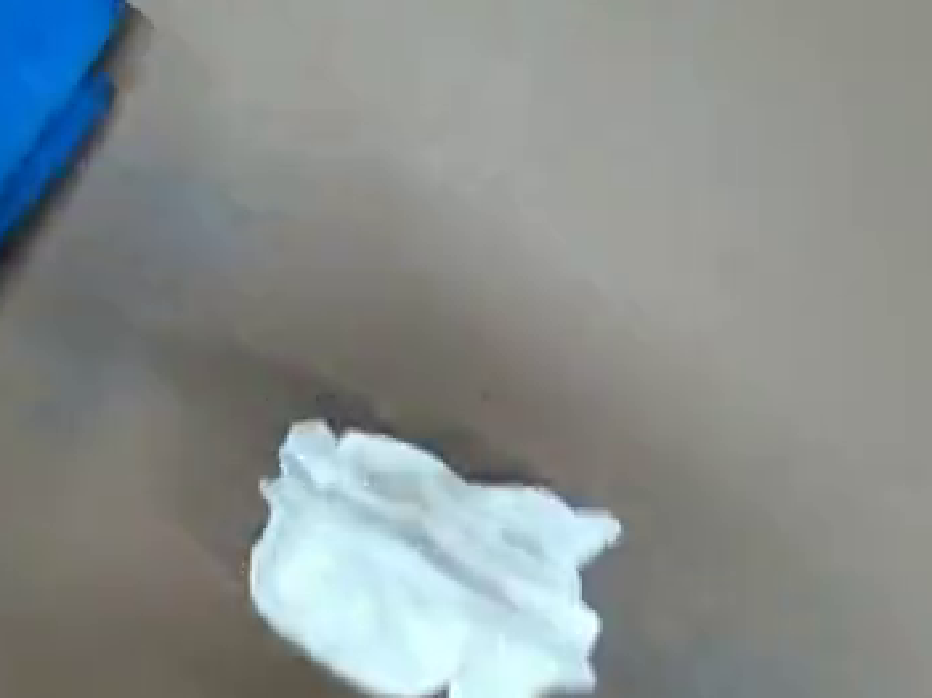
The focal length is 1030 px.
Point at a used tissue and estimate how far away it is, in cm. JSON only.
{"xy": [426, 582], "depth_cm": 27.4}
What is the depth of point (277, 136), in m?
0.264
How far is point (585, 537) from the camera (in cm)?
27.4
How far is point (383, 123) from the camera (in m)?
0.261
